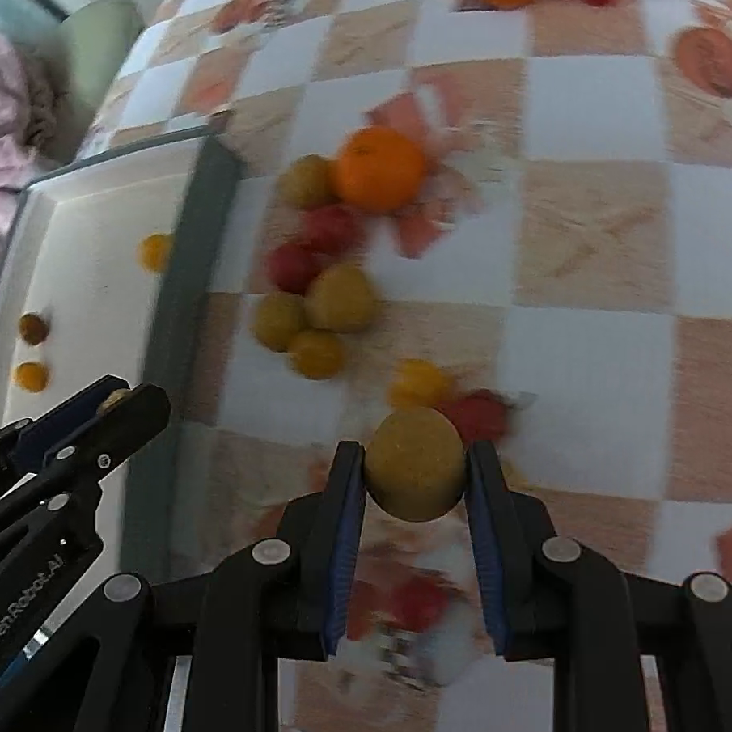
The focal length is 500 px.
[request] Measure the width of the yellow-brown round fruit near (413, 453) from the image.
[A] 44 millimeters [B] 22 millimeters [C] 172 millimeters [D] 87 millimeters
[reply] [B] 22 millimeters
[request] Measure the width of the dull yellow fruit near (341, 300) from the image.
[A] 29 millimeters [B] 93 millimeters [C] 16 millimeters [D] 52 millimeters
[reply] [A] 29 millimeters
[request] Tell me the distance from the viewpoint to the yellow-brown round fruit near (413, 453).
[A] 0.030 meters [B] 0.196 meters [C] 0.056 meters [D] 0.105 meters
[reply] [D] 0.105 meters
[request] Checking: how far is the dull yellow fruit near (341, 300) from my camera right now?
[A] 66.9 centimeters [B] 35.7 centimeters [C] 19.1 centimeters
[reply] [C] 19.1 centimeters
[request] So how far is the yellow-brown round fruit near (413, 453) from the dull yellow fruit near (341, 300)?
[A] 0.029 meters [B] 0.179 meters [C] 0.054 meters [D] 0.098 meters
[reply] [D] 0.098 meters
